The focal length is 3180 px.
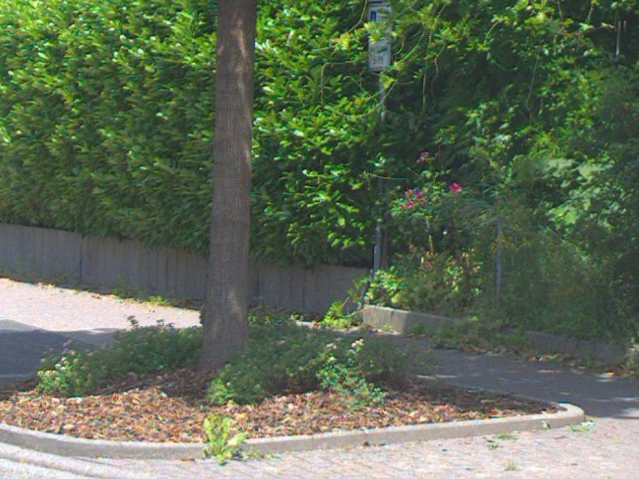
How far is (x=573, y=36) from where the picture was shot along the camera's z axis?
21.8 m

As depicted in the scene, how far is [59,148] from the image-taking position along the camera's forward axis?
29323 millimetres

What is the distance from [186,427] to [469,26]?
8184mm

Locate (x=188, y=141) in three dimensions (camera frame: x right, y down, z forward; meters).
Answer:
(-1.06, -0.79, 25.76)

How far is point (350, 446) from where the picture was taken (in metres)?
14.4

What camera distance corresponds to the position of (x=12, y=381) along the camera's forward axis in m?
18.0

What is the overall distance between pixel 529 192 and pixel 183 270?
7.16m

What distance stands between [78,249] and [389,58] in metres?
8.27

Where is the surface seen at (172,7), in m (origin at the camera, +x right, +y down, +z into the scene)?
(-1.18, -1.85, 25.54)

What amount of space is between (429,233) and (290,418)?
8.48 m

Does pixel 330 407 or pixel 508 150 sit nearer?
pixel 330 407

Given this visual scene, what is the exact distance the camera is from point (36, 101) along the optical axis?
98.4ft

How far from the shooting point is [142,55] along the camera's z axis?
1042 inches

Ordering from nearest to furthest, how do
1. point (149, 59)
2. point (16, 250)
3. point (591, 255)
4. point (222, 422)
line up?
point (222, 422)
point (591, 255)
point (149, 59)
point (16, 250)

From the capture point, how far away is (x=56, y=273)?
29908 millimetres

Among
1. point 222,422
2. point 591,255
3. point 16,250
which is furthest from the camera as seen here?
point 16,250

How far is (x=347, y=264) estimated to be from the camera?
24399 millimetres

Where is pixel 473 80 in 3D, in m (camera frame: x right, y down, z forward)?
(1.12, -1.16, 23.25)

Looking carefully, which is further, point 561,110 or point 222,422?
point 561,110

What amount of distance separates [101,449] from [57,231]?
705 inches

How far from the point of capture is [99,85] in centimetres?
2776

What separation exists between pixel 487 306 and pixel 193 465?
8.67 m

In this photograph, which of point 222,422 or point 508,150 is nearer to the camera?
point 222,422
